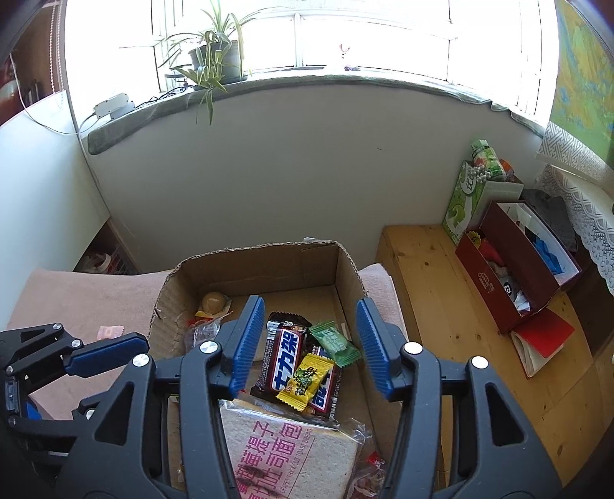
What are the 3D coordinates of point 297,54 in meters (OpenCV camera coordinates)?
(-0.055, -0.941, 0.909)

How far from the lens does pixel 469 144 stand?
51.0 centimetres

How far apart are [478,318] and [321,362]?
50.9cm

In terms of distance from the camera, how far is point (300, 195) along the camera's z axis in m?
0.629

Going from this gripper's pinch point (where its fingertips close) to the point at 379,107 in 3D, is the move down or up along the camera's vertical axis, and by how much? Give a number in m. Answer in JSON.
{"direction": "up", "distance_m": 0.351}

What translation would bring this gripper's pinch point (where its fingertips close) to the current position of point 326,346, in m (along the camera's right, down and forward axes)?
(0.014, 0.048, 0.049)

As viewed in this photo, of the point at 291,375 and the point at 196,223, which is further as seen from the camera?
the point at 196,223

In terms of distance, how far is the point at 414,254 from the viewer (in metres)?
0.623

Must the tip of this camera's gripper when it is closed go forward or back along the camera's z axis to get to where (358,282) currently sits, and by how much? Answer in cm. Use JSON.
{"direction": "forward", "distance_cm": 5.2}

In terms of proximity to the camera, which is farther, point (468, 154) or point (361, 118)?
point (468, 154)

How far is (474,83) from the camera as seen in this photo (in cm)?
93.9

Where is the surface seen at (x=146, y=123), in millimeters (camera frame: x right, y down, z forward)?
(-423, -310, 450)

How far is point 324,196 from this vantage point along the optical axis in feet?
2.089

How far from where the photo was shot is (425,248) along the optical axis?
635 mm

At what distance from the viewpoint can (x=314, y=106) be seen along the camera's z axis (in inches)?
18.53

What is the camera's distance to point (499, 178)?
45.5 centimetres

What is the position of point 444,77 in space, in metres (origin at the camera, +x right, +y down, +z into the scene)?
(0.789, -0.960, 0.954)

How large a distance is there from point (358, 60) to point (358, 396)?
1337 mm

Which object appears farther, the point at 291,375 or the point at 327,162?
the point at 327,162

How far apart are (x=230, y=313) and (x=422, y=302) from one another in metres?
0.459

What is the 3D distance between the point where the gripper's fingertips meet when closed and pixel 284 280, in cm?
11.6

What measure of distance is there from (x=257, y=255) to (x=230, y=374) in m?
0.154

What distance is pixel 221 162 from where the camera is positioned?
1.802 ft

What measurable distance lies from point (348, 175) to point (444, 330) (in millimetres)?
451

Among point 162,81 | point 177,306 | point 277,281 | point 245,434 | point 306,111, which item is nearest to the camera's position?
point 245,434

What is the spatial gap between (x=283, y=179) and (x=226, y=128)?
196 mm

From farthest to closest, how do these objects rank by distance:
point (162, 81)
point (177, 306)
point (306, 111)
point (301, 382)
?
point (162, 81) > point (306, 111) > point (177, 306) > point (301, 382)
